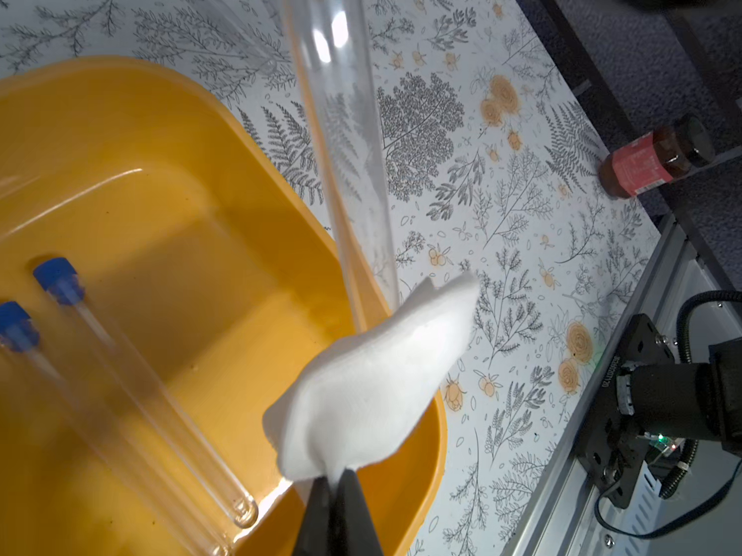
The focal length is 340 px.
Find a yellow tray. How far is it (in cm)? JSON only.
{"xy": [89, 159], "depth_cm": 17.5}
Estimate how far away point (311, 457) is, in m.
0.091
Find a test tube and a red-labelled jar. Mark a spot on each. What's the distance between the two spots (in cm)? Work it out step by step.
Test tube: pixel (56, 275), depth ≈ 16.0 cm
Red-labelled jar: pixel (674, 149), depth ≈ 35.7 cm
Gap in the image plane ≈ 51.8 cm
Depth gap = 35.7 − 16.0 = 19.7 cm
Total distance = √(gap in the image plane² + depth gap²) = √(51.8² + 19.7²) = 55.4 cm
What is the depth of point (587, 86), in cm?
47.8
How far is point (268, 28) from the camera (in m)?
0.264
